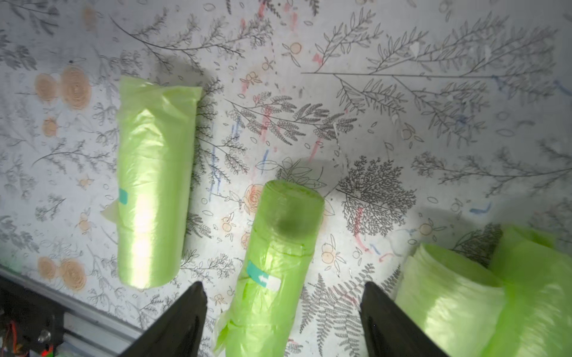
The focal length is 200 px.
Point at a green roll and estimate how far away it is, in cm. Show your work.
Position in the image: (255, 325)
Endpoints: (243, 265), (303, 282)
Size in pixels = √((303 - 243)² + (282 - 265)²) = 62 px
Actual size ≈ 4.7 cm
Depth = focal length · actual size / size in pixels = 200 · 4.7 / 62 = 15.2 cm
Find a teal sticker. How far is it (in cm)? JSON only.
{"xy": [122, 191], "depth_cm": 15.4}
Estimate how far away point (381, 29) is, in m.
0.15
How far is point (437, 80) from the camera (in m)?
0.15
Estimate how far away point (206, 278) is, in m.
0.21
